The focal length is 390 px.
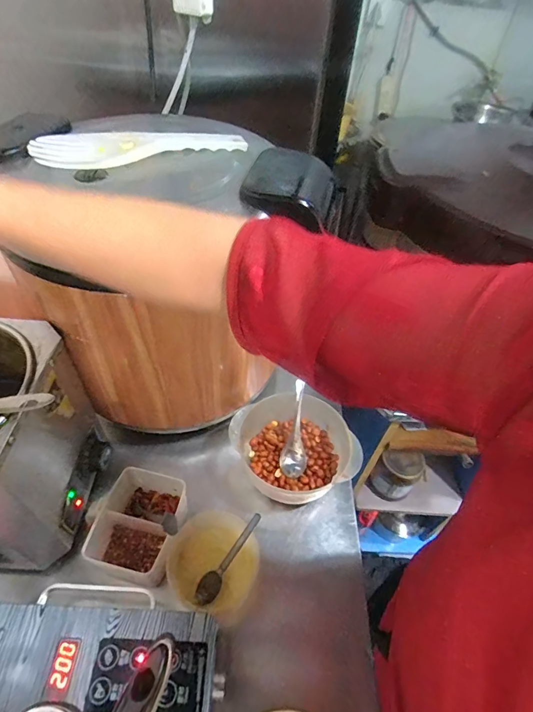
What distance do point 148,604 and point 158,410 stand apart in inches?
9.01

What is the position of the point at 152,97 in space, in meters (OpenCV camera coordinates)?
(-0.205, -0.466, 0.702)

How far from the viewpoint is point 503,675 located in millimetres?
189

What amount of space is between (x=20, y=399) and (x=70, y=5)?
0.66 meters

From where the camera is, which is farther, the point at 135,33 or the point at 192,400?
the point at 135,33

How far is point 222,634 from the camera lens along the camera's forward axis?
46.8 cm

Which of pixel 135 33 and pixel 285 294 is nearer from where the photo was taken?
pixel 285 294

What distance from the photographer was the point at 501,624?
0.19 m

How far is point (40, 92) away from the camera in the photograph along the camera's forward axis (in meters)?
0.69

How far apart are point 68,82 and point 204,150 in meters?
0.42

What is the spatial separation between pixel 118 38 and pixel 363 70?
2.11 metres

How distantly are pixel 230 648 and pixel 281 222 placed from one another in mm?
487

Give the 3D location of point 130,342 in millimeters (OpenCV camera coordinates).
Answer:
(-155, -16, 442)

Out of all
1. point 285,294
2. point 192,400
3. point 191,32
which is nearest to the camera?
point 285,294

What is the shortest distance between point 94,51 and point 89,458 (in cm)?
68.1

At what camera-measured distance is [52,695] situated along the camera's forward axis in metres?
0.38

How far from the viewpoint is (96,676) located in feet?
1.27

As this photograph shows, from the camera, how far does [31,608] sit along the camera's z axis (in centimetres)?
42.6

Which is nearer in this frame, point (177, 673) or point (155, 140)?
point (177, 673)

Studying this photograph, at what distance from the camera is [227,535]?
529 millimetres

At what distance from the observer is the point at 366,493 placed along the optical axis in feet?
3.46

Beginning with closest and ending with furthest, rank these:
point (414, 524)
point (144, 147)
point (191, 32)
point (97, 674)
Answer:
point (97, 674) < point (144, 147) < point (191, 32) < point (414, 524)

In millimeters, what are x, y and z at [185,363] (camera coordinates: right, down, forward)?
(-101, 10, 483)
